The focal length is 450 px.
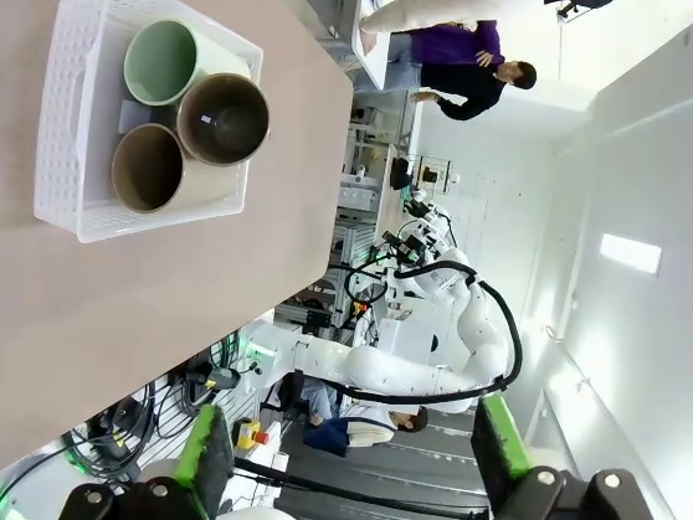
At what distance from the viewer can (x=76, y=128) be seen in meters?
0.298

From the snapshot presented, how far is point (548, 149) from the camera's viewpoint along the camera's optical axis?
15.069 ft

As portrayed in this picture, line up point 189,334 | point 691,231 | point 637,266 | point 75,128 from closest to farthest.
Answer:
point 75,128, point 189,334, point 691,231, point 637,266

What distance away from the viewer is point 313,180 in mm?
1067

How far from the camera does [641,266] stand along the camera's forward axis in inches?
94.36

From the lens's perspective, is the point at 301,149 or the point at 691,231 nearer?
the point at 301,149

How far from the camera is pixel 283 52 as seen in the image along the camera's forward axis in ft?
2.457

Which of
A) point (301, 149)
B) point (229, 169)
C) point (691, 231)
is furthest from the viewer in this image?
point (691, 231)

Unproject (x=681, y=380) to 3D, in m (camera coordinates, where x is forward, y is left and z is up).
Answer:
(1.733, -1.659, -0.581)

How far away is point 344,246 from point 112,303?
246.8 cm

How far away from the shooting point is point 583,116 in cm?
391.4

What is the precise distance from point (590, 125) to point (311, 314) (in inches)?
123.62

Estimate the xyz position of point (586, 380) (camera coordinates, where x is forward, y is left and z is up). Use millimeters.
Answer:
(2804, -1709, -843)

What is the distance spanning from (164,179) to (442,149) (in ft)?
15.772

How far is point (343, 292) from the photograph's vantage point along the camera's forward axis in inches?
111.89

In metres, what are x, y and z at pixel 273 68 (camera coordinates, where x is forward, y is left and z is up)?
(0.722, 0.124, 0.330)

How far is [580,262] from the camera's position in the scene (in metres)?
3.503

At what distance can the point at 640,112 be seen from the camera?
263.1 cm

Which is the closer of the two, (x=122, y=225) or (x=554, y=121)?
(x=122, y=225)

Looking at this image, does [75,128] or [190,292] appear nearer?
[75,128]

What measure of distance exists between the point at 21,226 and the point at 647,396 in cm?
269.6

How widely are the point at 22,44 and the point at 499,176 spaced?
5.047 meters

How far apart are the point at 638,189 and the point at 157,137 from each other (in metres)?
3.098
